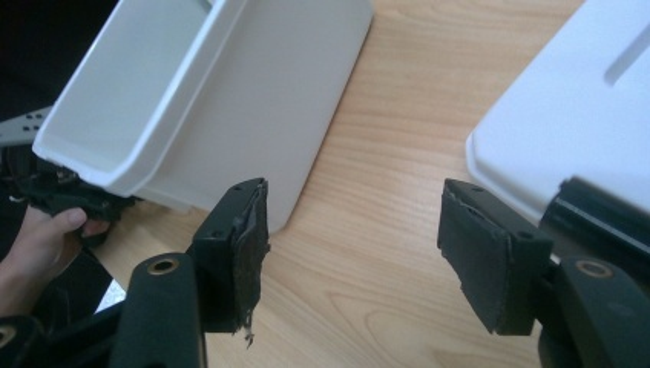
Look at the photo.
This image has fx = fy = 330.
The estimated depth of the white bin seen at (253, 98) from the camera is 0.198 meters.
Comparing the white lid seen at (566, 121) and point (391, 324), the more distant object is point (391, 324).
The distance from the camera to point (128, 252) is 0.362 meters.
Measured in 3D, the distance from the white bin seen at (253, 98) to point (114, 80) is 0.165 meters.
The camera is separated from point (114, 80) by 0.281 meters.
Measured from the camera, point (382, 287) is 0.199 meters away.
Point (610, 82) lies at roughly 0.152 meters from the camera.
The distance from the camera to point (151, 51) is 0.299 meters.
